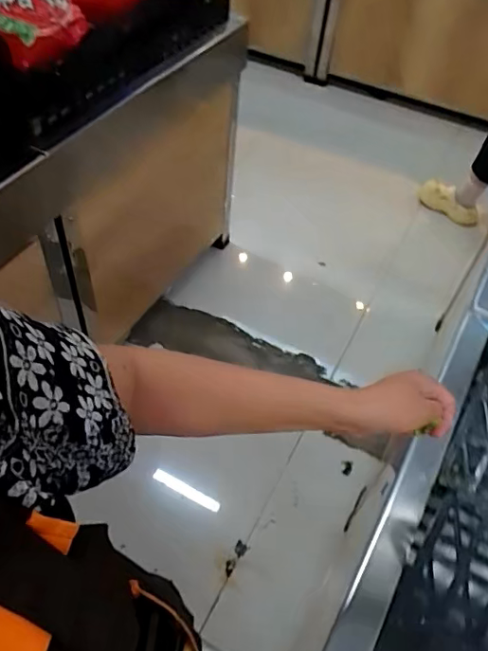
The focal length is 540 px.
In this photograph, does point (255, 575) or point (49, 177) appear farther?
point (255, 575)

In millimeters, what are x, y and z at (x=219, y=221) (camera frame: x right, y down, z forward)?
(-87, -364, 1881)

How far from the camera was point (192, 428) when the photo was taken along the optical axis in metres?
0.48

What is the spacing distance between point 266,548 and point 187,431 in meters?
1.06

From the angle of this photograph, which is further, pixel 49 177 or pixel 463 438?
pixel 49 177

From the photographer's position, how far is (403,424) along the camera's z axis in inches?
19.25

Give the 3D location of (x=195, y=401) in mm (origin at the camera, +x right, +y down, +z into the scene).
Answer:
(-43, 67, 472)

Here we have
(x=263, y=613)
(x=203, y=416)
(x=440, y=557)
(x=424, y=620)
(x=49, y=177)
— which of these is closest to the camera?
(x=203, y=416)

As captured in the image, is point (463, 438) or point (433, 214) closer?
point (463, 438)

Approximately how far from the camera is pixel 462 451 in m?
0.70

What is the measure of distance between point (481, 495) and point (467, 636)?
17.2cm

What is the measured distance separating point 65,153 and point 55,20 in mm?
261

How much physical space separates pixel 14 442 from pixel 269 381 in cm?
25.2

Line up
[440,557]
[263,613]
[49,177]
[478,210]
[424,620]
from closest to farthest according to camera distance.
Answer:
1. [424,620]
2. [440,557]
3. [49,177]
4. [263,613]
5. [478,210]

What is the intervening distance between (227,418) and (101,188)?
845 mm

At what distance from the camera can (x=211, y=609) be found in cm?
132.1

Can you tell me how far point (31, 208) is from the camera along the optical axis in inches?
41.78

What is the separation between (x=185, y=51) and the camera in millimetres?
1251

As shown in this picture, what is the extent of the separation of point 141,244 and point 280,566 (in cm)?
121.5

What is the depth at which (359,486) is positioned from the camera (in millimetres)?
1519

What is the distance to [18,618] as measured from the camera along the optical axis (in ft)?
0.78

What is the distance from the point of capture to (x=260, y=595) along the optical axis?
133.3 centimetres

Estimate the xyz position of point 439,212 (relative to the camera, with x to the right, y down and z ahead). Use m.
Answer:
(0.858, -0.496, 2.388)
